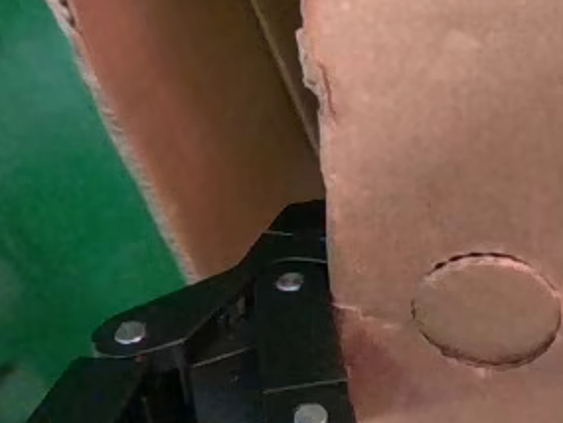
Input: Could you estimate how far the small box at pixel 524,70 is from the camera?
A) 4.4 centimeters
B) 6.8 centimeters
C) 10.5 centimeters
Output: C
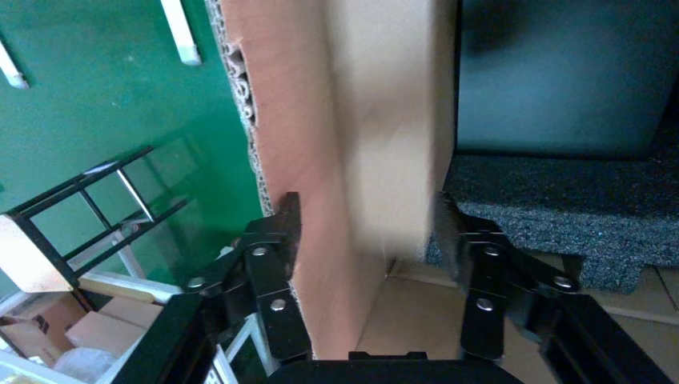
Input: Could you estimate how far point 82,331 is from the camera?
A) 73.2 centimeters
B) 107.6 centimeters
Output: B
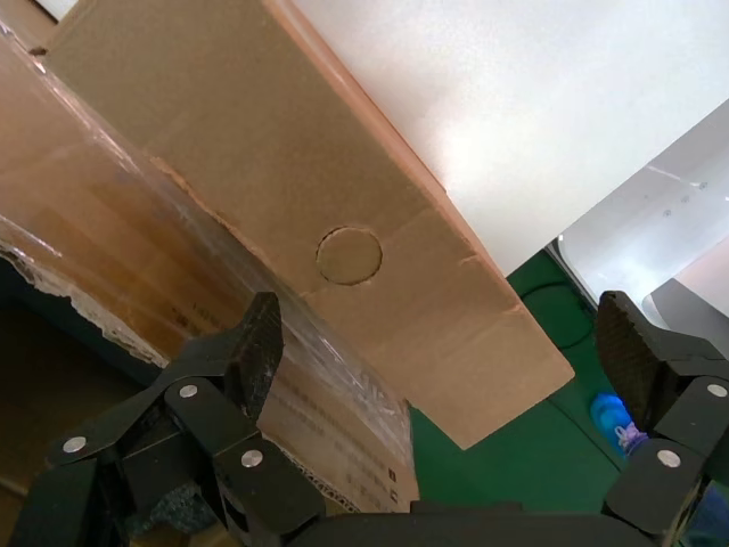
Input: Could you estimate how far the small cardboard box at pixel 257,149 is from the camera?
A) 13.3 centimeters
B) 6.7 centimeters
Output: A
